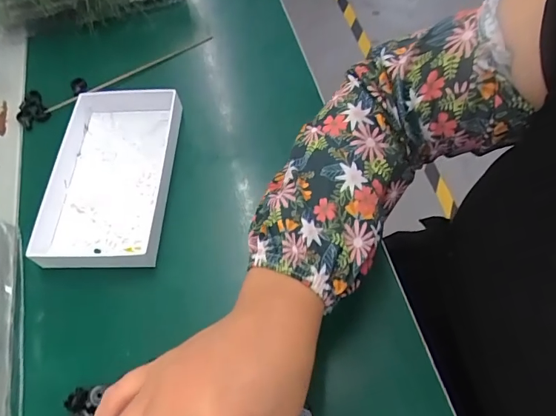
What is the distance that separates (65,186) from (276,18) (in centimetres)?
34.0

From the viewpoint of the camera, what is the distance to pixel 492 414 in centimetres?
39.1

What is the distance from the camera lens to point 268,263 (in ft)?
0.884

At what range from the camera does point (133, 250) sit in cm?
37.4

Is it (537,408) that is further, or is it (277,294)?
(537,408)

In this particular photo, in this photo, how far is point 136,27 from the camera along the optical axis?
52.2cm

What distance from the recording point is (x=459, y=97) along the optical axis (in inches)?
11.00

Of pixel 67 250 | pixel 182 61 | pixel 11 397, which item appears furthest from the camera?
pixel 182 61

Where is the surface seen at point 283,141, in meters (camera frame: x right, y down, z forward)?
(0.006, -0.074, 0.492)

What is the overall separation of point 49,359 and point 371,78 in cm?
32.0

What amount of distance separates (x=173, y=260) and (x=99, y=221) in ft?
0.256

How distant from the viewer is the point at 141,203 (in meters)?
0.397

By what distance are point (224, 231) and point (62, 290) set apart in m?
0.140

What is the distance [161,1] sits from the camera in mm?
535

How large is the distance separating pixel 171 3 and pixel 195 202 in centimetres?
28.8

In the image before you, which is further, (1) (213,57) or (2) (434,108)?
(1) (213,57)

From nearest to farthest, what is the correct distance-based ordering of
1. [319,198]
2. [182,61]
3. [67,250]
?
[319,198] < [67,250] < [182,61]

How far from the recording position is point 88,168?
0.418 meters

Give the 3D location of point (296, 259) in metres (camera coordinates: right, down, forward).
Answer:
(0.011, 0.031, 0.263)

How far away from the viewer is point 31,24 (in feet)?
1.652

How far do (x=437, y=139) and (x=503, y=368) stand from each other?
0.235 m

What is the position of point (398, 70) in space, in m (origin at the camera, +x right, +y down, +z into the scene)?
(0.083, -0.095, 0.305)

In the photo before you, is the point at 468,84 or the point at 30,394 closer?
the point at 468,84
